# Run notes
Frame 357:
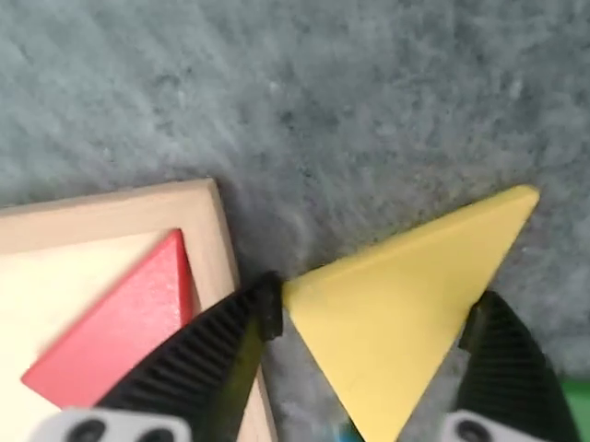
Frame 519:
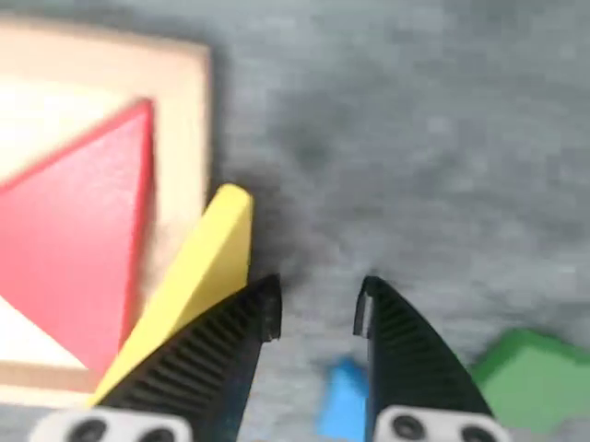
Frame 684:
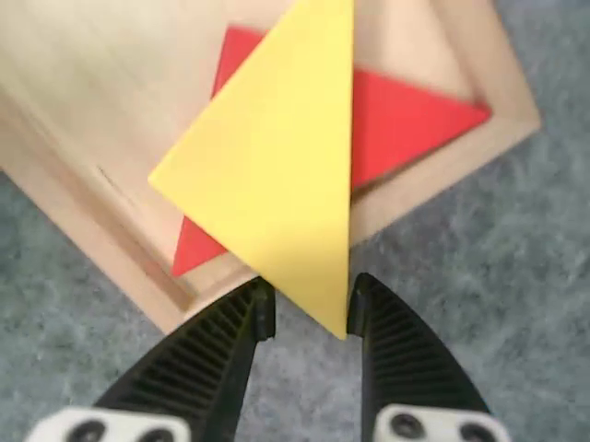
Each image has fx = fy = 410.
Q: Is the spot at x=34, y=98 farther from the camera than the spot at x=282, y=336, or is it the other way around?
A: spot at x=282, y=336
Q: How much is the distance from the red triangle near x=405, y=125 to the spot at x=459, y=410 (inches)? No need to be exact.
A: 3
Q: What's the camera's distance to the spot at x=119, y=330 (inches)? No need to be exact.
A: 5
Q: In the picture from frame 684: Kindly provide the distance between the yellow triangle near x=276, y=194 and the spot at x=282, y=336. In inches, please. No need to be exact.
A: 2
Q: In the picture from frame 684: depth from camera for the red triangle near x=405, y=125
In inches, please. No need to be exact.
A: 5
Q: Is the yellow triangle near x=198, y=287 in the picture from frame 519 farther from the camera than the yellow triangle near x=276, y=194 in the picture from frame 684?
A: nope
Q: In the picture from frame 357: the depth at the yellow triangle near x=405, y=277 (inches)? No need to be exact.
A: 4
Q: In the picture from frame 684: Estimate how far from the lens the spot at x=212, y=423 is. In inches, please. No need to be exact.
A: 3
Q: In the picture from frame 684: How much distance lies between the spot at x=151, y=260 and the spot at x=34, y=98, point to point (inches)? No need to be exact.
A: 2
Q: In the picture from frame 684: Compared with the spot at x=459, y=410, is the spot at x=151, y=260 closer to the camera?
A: nope
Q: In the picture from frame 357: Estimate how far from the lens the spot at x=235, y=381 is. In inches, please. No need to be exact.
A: 4
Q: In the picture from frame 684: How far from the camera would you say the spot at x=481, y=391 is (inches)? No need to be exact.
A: 6
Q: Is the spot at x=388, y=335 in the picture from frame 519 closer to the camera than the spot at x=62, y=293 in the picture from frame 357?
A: yep
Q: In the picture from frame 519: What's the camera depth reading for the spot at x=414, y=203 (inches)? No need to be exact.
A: 4
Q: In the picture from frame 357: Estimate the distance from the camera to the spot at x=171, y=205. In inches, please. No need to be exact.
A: 4
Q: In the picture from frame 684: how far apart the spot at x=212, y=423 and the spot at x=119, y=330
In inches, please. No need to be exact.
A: 3
